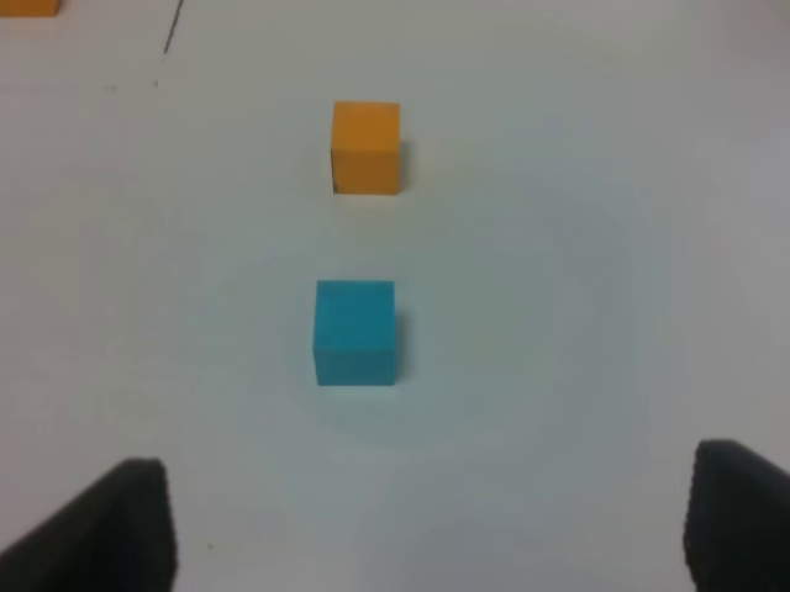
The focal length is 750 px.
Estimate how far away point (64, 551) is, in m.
0.09
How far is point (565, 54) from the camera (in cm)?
58.0
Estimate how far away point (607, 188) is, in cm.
49.9
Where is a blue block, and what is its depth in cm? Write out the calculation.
Location: (353, 332)
Endpoints: (354, 280), (354, 385)
Span in pixels = 385 − 280 = 105 px
True span ≈ 5.6 cm
Depth = focal length × true span ÷ span in pixels = 750 × 5.6 ÷ 105 = 40.0 cm
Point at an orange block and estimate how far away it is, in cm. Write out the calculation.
Location: (365, 146)
Endpoints: (365, 101), (365, 194)
Span in pixels = 194 − 101 = 93 px
True span ≈ 5.7 cm
Depth = focal length × true span ÷ span in pixels = 750 × 5.7 ÷ 93 = 46.0 cm
